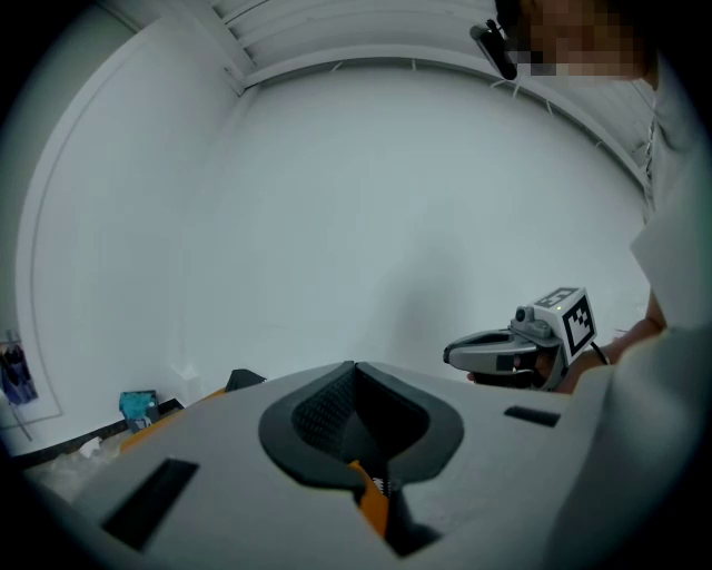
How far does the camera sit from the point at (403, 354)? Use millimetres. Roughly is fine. 625 mm
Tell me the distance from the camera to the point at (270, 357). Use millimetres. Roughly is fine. 712 mm
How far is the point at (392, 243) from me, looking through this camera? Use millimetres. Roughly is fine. 659 mm
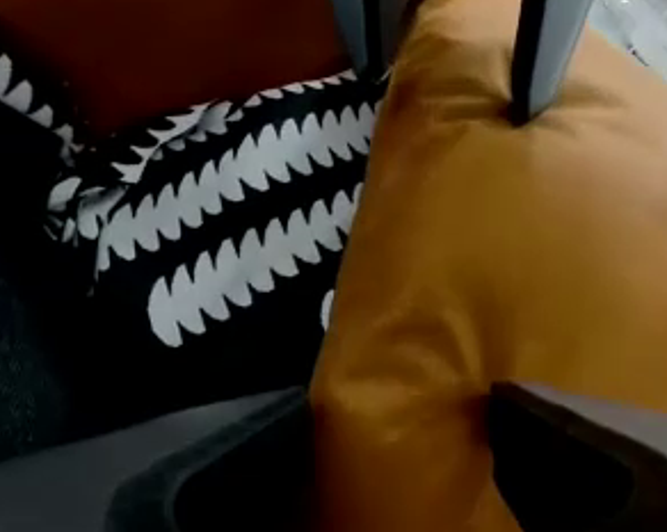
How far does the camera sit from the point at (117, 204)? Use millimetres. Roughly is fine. 235 mm
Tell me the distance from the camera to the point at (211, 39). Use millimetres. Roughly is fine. 204 mm
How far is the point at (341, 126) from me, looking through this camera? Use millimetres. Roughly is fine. 259 mm
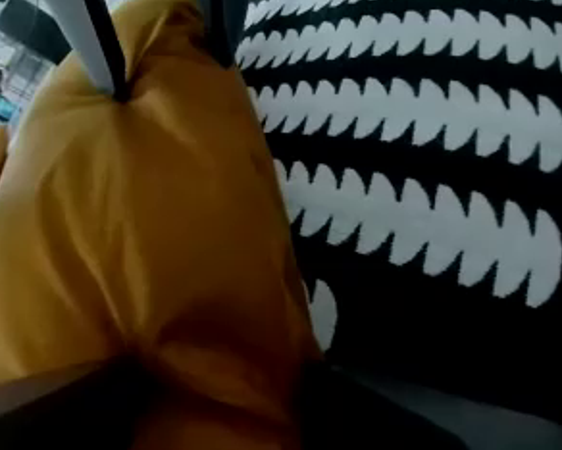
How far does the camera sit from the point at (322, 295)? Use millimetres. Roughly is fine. 159 mm
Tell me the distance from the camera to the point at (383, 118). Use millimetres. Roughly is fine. 172 mm
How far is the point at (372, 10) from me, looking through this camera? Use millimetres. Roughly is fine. 199 mm
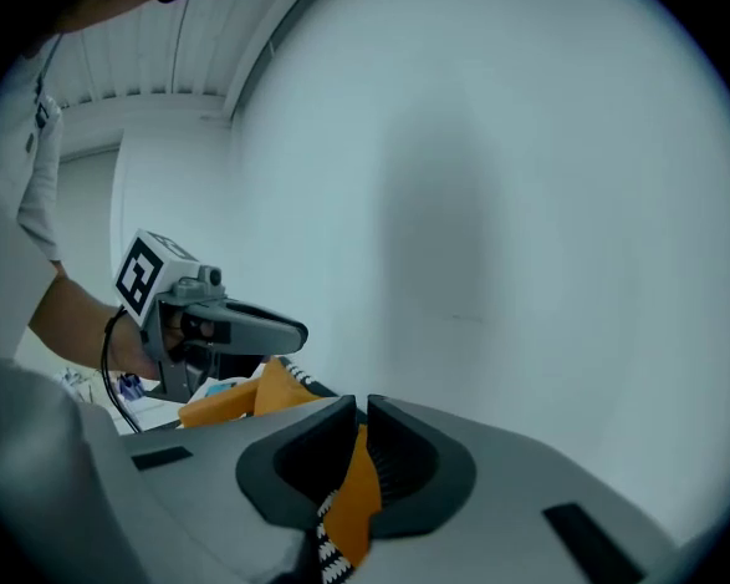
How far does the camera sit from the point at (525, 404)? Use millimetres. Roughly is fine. 240 mm
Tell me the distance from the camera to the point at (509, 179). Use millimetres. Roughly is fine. 228 mm
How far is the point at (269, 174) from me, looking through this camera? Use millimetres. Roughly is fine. 808 mm
